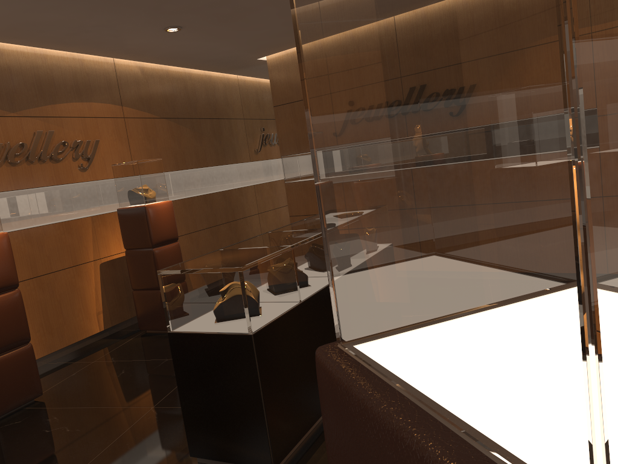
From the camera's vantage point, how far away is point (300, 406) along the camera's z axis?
10.9 ft

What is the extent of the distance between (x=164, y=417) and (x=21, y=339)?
1.55m

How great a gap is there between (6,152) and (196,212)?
2.99 m

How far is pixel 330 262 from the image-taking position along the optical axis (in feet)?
2.12

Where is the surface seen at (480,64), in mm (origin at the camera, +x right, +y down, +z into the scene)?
(106, -103, 330)

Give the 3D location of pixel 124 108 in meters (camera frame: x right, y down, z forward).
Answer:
(-2.36, -1.58, 6.84)

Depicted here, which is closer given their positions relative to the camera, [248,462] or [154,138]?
[248,462]

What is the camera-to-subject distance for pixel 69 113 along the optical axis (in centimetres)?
610

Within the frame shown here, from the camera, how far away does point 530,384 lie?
13.3 inches

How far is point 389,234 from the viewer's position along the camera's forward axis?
1.59ft

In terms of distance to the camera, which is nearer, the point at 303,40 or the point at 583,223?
the point at 583,223

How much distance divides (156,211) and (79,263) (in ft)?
3.44

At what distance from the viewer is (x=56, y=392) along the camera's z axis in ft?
15.8

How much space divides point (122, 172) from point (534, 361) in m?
6.20

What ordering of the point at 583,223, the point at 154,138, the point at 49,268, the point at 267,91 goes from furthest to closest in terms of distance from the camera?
1. the point at 267,91
2. the point at 154,138
3. the point at 49,268
4. the point at 583,223

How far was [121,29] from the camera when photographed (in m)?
5.47

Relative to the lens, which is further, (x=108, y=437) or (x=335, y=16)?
(x=108, y=437)

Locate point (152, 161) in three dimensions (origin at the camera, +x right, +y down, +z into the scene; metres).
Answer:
(-1.80, -0.81, 6.14)

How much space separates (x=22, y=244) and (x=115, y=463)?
118 inches

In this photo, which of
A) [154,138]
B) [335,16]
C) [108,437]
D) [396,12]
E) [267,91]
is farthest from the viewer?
[267,91]

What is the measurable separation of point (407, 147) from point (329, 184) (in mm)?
182

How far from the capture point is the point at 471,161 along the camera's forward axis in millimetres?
355

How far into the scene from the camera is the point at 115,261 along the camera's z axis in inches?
258
